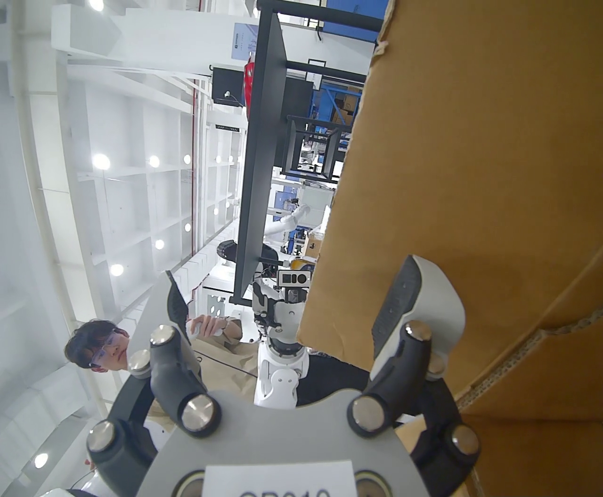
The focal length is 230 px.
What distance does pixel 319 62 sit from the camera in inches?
127.10

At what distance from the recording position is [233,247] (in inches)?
70.29

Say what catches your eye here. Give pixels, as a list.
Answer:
- box (471, 165)

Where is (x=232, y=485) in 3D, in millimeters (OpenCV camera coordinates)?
(-14, 53, 53)

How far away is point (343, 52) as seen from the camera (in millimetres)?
3187

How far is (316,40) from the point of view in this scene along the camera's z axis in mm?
3127

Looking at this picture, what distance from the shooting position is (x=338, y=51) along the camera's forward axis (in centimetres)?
317.6

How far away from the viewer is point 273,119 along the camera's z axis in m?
0.710

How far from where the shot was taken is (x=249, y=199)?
615 millimetres

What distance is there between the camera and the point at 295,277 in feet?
1.398
